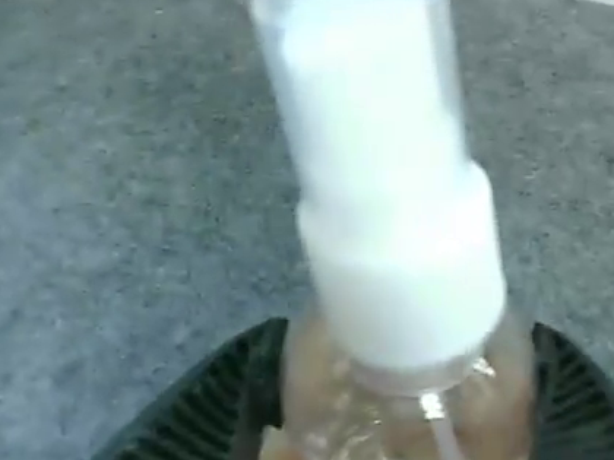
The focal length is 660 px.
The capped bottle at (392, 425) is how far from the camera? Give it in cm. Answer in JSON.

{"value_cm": 10.2}

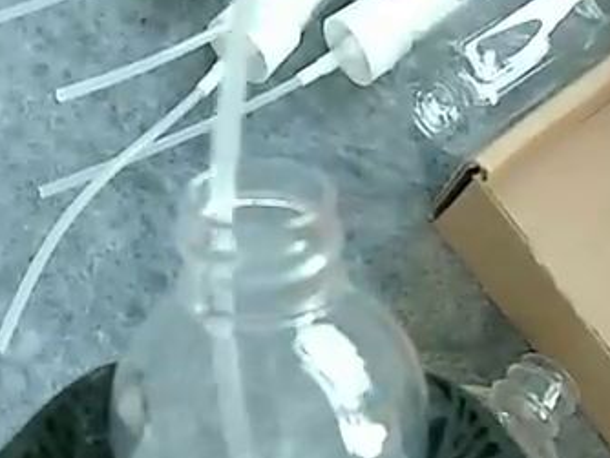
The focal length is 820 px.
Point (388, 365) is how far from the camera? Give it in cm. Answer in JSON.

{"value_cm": 11.2}

